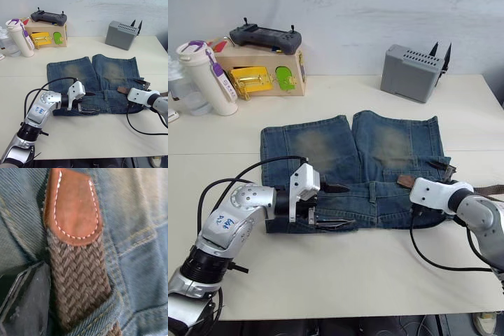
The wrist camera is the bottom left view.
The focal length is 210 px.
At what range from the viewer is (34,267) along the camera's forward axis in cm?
7.8

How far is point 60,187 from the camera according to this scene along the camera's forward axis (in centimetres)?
9.9

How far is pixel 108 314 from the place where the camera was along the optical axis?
99mm

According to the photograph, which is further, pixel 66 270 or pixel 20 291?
pixel 66 270

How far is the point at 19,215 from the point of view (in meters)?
0.092

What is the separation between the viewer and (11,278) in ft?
0.228

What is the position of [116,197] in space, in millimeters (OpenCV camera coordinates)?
(21, -36, 136)

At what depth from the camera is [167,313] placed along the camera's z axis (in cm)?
15.3

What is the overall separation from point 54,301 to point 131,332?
0.070 m

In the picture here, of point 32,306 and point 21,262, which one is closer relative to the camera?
point 32,306

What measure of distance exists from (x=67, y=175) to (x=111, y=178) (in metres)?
0.045

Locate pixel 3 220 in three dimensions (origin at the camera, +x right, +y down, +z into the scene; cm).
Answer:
(-3.3, -1.3, 8.8)

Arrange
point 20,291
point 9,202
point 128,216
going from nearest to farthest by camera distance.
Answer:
point 20,291, point 9,202, point 128,216

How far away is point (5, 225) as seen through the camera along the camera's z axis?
0.292ft

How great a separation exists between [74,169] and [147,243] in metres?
0.075

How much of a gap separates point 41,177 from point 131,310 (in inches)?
4.09

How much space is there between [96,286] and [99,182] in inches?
2.54

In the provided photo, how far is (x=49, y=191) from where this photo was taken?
99 millimetres

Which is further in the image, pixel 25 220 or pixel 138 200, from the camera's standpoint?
pixel 138 200

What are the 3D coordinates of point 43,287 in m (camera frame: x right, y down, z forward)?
(-0.016, 0.014, 0.082)

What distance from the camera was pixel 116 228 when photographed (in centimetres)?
13.6

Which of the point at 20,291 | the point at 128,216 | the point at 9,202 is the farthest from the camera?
the point at 128,216

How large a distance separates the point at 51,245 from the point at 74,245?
11 mm
